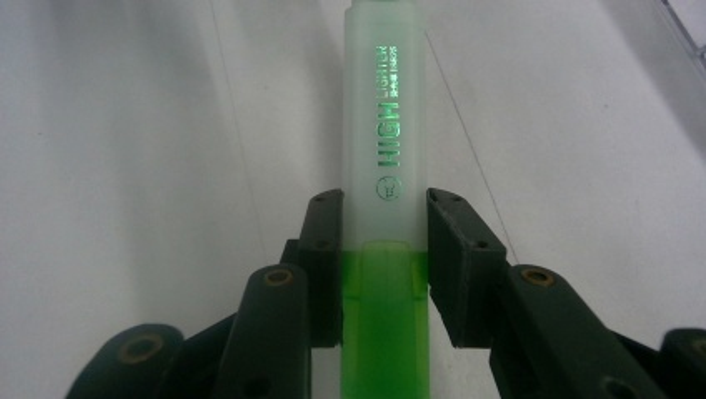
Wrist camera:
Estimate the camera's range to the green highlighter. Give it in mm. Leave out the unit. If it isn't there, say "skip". 84
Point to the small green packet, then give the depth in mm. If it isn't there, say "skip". skip
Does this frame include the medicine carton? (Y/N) N
